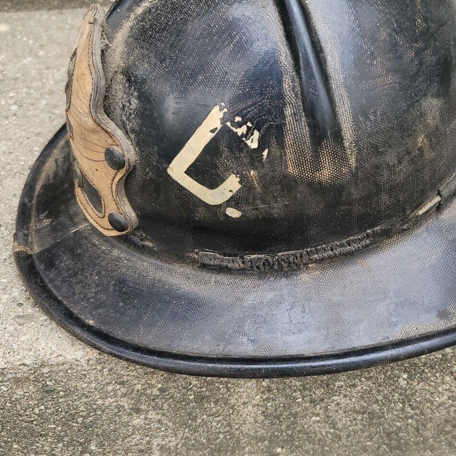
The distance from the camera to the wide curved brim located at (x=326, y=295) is 44 cm.
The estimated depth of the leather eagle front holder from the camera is 42 cm.
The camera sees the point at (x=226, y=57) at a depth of 40 cm.
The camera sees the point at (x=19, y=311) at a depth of 51 cm.
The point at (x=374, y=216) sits 43 cm from the camera.
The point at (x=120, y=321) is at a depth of 45 cm.
